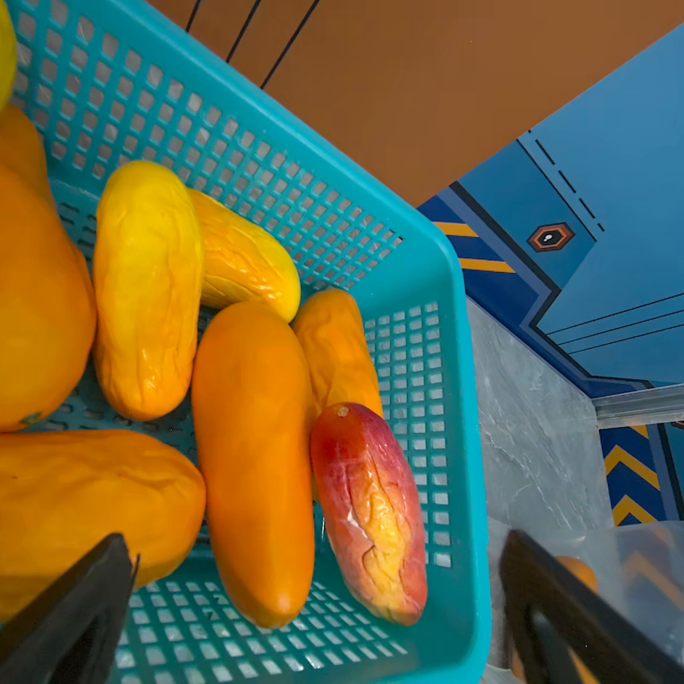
How far in front of the end effector tip, along its axis, is the yellow mango @ (x=149, y=248) (inches)?

4.1

Along the tool's pointing axis, how far past the tip is the teal basket @ (x=122, y=91) (inches)?

6.7

vertical offset, wrist-cam image, gripper line to the yellow mango @ (x=149, y=248)
Give it in inches. Use signs: + is down.

-1.7

Exercise: find the lateral displacement from the fingertips to the yellow mango @ (x=149, y=248). Give it in inches. Count right as positive.

-2.9

how far left or right do the fingers have to go to be in line with the teal basket @ (x=122, y=91)
Give it in inches. Count right as positive.

-4.0

